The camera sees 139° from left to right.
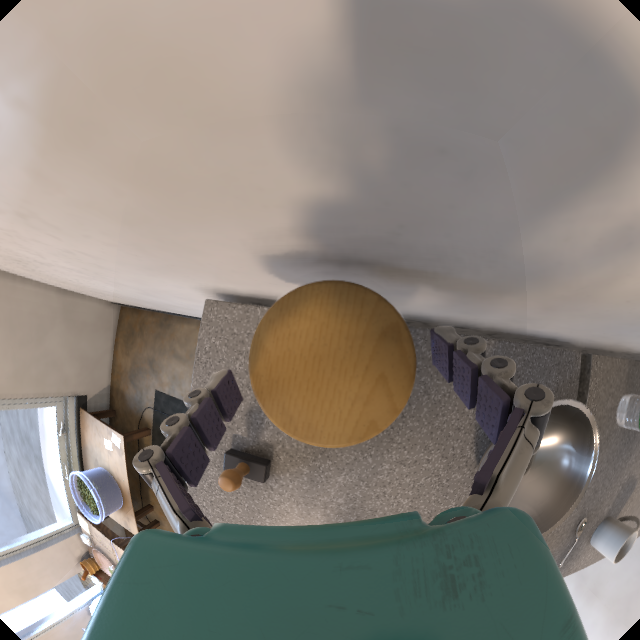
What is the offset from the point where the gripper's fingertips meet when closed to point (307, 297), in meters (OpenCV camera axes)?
(-0.014, -0.040, 0.007)

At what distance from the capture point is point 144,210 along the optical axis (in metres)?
0.118

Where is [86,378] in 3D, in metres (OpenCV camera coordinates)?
(-1.411, 0.353, 1.125)

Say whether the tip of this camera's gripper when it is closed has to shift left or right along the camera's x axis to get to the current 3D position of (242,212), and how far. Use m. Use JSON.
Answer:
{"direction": "left", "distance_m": 0.044}

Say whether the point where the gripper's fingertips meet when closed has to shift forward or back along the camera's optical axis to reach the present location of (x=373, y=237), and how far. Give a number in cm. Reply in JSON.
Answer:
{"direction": "back", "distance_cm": 2.2}

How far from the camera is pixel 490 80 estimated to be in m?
0.031

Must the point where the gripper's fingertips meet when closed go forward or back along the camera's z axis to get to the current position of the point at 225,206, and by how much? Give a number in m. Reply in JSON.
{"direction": "back", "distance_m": 0.035}

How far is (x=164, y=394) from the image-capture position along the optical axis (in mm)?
1249

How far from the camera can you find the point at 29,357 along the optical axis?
2.382 feet

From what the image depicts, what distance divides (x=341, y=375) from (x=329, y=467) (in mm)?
227

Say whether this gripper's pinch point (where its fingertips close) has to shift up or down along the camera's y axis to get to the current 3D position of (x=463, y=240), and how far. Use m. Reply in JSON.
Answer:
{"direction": "up", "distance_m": 0.064}

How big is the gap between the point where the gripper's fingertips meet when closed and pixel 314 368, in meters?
0.010

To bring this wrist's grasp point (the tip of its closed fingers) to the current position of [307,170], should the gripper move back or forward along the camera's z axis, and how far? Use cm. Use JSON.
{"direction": "back", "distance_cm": 6.6}

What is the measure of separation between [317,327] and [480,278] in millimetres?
109

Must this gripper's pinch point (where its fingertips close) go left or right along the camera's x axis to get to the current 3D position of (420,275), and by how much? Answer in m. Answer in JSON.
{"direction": "right", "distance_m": 0.061}

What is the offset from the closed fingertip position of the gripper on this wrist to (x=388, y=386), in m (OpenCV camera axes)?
(0.032, 0.010, -0.006)

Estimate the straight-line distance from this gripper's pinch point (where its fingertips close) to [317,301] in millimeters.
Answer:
39

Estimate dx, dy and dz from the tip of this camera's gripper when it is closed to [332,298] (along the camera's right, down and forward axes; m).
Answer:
(0.001, -0.040, 0.005)

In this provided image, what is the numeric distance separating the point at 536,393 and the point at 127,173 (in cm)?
17.9

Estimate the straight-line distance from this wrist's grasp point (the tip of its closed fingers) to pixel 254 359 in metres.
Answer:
0.046
